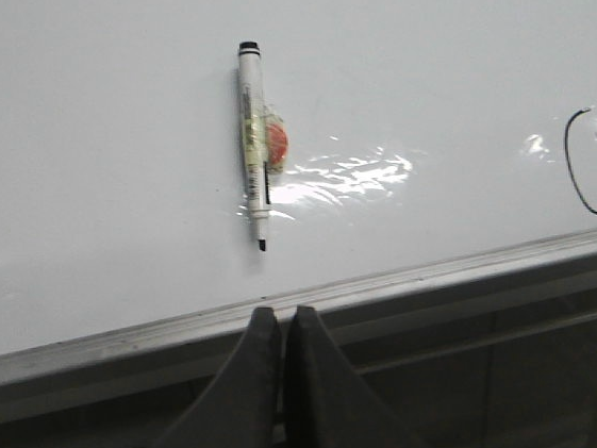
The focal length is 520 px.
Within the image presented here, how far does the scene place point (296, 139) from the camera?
365 millimetres

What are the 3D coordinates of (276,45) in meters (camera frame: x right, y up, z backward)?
(-0.016, 0.125, -0.361)

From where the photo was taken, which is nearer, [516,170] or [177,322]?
[177,322]

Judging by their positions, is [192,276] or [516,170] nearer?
[192,276]

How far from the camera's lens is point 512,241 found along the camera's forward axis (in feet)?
1.271

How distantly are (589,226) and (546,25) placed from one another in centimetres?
15.1

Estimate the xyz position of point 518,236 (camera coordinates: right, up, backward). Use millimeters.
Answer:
(159, -9, -388)

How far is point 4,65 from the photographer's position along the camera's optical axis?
0.335 metres

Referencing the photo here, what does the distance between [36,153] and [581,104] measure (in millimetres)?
385

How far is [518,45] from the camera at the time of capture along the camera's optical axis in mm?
385

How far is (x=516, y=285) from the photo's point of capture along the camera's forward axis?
15.89 inches

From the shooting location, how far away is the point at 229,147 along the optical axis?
35.7cm

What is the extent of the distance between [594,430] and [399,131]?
44.6 cm

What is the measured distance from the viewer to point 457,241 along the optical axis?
381 mm

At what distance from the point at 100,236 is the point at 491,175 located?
276 mm

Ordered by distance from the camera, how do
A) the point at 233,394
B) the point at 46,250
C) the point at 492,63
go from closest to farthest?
the point at 233,394, the point at 46,250, the point at 492,63

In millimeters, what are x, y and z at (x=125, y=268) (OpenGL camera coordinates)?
(-115, -30, -348)

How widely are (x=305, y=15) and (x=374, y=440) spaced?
0.342 meters

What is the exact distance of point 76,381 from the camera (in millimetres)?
352

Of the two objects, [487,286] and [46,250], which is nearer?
[46,250]

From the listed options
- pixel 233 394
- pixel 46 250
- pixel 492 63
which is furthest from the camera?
pixel 492 63

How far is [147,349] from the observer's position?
347mm

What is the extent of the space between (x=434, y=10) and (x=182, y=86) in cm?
18.9
